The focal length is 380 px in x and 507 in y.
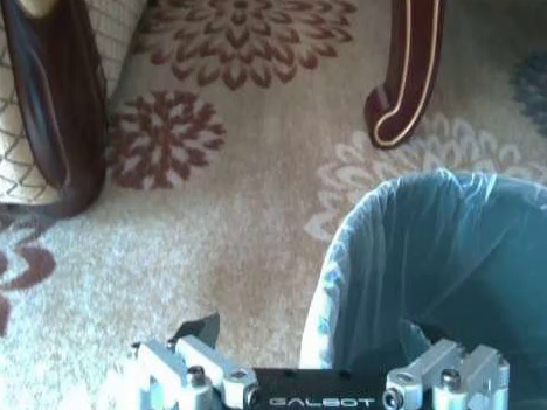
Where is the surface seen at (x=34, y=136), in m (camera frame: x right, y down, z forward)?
(-0.280, -0.061, 0.455)

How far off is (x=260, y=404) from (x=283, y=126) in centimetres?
60.5

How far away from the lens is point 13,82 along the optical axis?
42.3cm

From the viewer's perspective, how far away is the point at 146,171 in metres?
0.63

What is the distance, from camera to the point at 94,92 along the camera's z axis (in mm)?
537

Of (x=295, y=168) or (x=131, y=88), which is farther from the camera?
(x=131, y=88)

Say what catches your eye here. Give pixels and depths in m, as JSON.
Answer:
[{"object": "bin", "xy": [471, 268], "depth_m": 0.279}, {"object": "carved worktop leg", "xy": [414, 22], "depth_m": 0.554}]

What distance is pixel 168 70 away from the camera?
2.618ft

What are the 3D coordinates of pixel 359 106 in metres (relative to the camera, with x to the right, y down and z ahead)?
(0.170, -0.146, 0.745)

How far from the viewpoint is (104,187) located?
23.95 inches

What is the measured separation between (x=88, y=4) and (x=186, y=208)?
264 mm

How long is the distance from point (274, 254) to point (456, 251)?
303 millimetres

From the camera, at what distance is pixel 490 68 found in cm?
82.7

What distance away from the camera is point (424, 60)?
1.930 feet

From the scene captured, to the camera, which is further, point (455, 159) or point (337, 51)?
point (337, 51)

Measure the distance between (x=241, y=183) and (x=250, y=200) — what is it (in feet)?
0.11

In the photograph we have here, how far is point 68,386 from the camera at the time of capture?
1.434ft

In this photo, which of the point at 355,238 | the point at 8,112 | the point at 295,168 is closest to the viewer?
the point at 355,238
